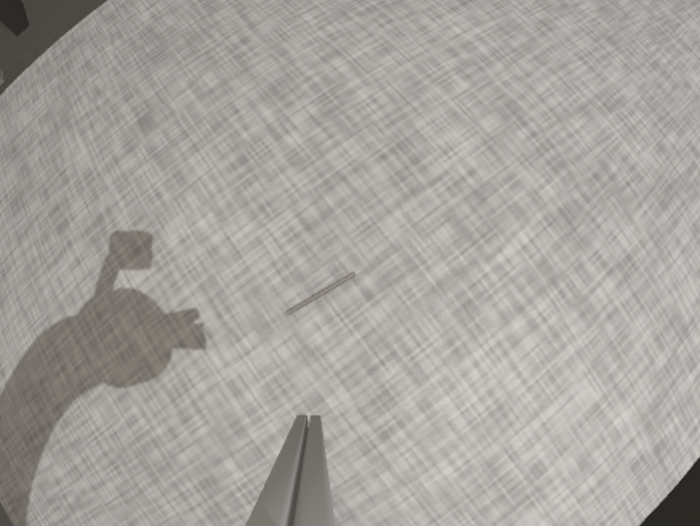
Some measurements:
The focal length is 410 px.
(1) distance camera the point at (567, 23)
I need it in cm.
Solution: Around 37.4 centimeters
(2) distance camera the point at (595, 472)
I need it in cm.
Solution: Around 28.4 centimeters
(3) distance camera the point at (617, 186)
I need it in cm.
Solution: Around 33.3 centimeters
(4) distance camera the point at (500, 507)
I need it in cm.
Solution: Around 28.4 centimeters
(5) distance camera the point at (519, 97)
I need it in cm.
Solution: Around 35.4 centimeters
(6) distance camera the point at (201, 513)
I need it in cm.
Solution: Around 29.1 centimeters
